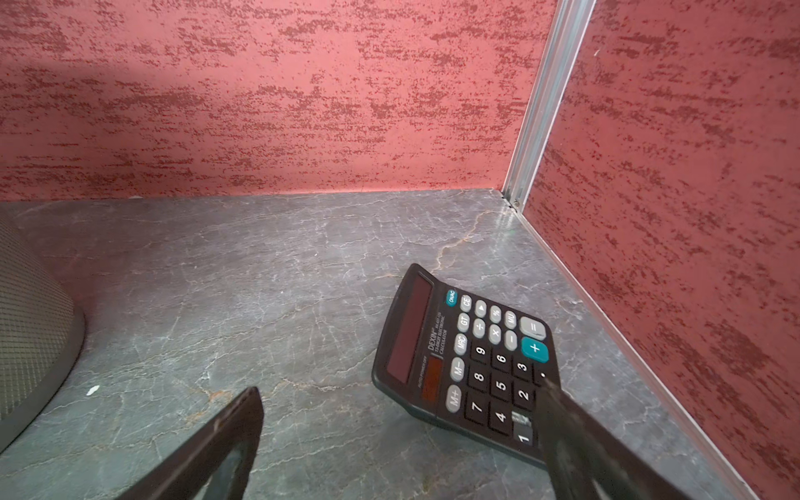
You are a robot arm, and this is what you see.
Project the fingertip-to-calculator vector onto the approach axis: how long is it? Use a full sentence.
Counting only the direction the gripper points, the calculator is ahead of the jaw tips by 10.3 centimetres.

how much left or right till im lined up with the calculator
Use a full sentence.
The lateral offset of the calculator from the gripper fingertips is 5.5 centimetres to the right.

